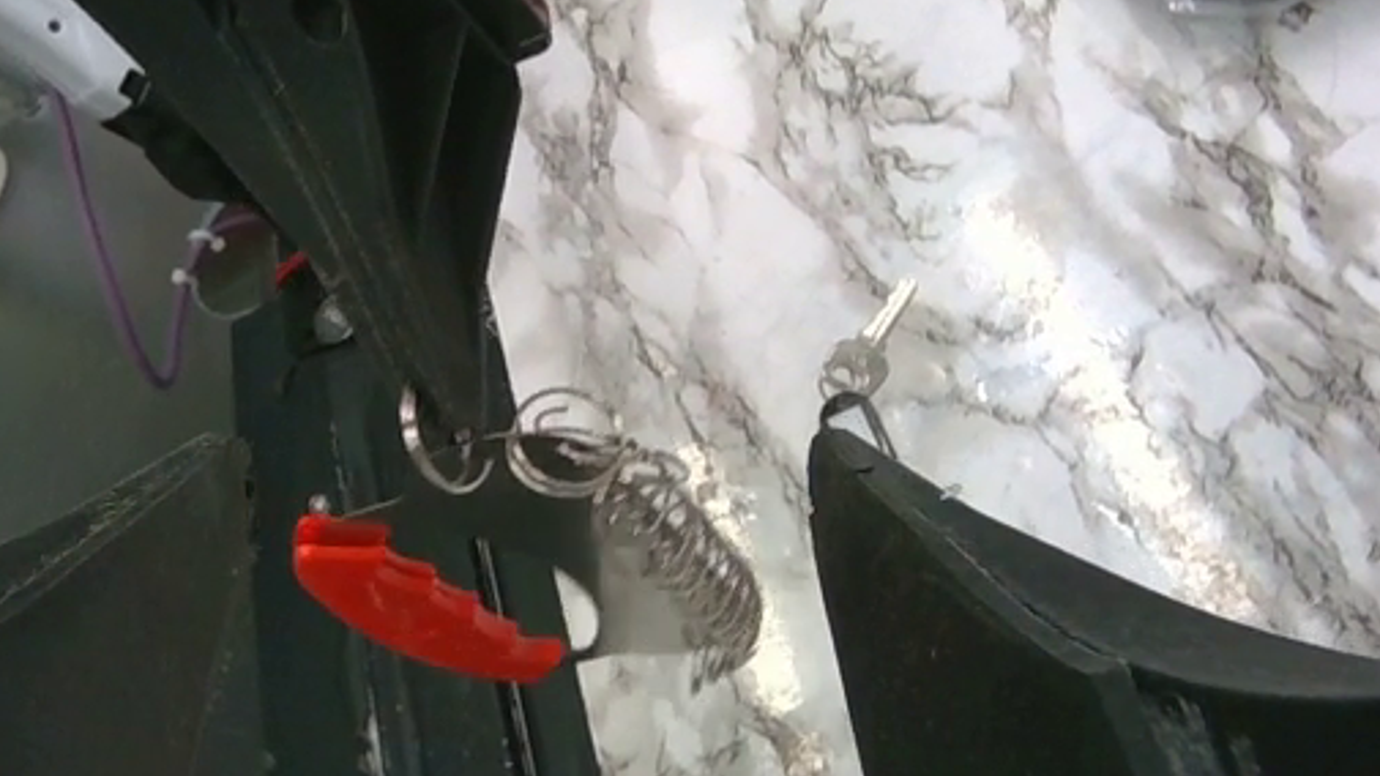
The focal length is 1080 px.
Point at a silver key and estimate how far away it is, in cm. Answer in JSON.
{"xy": [853, 372], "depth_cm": 42.9}
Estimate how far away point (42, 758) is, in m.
0.089
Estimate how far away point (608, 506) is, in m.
0.221
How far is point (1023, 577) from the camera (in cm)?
9.0
